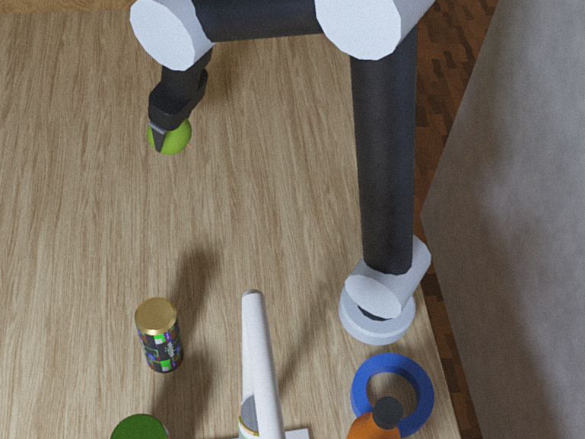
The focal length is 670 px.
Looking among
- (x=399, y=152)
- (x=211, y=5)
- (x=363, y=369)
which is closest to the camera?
(x=211, y=5)

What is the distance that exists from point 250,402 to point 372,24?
0.331m

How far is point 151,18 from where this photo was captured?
693mm

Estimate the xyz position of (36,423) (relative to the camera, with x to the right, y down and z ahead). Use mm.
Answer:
(-341, 272, 896)

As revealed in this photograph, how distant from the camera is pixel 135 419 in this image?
763 mm

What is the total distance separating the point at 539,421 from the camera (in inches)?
57.51

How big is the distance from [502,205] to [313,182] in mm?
616

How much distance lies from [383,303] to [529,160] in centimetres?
69.2

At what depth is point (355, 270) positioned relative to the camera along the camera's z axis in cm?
89.4

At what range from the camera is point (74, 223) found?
1081 mm

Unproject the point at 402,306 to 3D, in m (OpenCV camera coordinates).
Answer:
(0.144, 0.114, 0.881)

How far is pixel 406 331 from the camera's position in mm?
997

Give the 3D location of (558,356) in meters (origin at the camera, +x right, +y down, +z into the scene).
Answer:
(0.539, 0.277, 1.358)

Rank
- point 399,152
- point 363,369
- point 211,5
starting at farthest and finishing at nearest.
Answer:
point 363,369 → point 399,152 → point 211,5

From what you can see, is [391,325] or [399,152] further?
[391,325]

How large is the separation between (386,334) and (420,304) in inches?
3.91

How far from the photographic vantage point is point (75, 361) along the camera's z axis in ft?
3.112

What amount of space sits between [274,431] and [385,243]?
388 mm

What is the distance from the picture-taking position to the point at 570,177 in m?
1.267

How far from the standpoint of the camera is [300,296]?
1.029m

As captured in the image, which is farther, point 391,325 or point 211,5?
point 391,325

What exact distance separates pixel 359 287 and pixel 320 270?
0.538 ft
